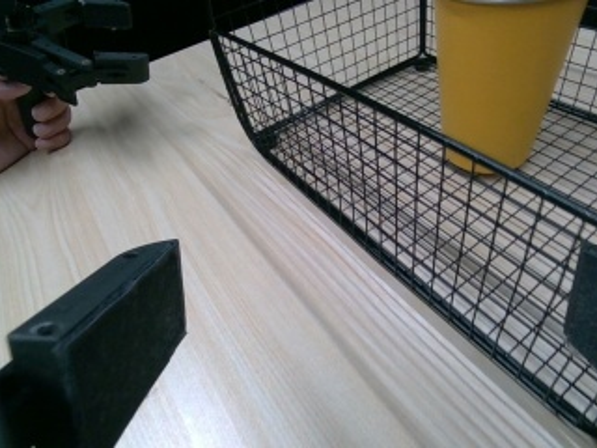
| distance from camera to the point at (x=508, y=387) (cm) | 17.5 |
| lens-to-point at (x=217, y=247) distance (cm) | 27.6 |
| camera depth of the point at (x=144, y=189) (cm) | 34.0 |
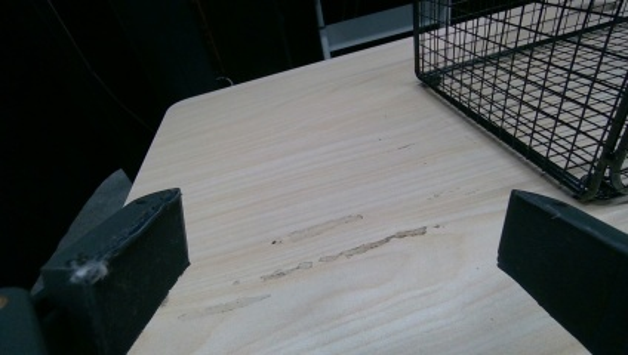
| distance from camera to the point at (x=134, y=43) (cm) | 122.4 |
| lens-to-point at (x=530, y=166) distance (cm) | 20.2 |
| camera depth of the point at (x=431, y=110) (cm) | 28.5 |
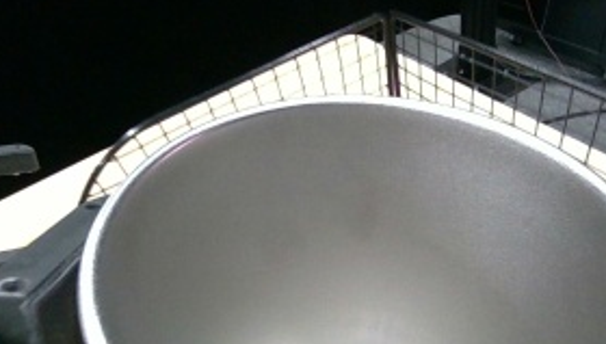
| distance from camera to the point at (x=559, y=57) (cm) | 151.9 |
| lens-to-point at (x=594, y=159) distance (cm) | 37.1 |
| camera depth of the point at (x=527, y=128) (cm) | 40.5 |
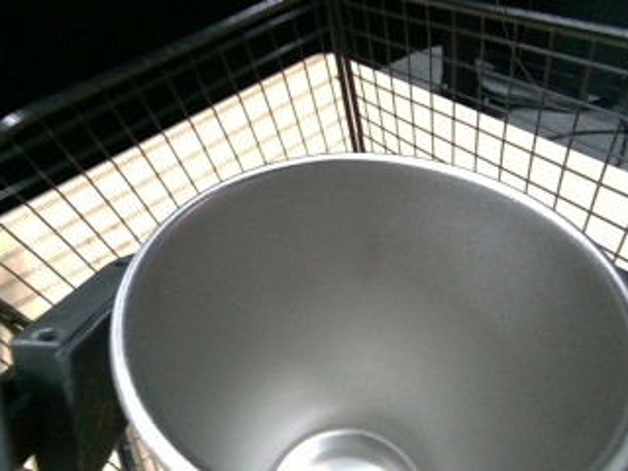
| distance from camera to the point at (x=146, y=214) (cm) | 37.8 |
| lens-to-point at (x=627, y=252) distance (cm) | 25.0 |
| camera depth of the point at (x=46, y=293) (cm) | 33.5 |
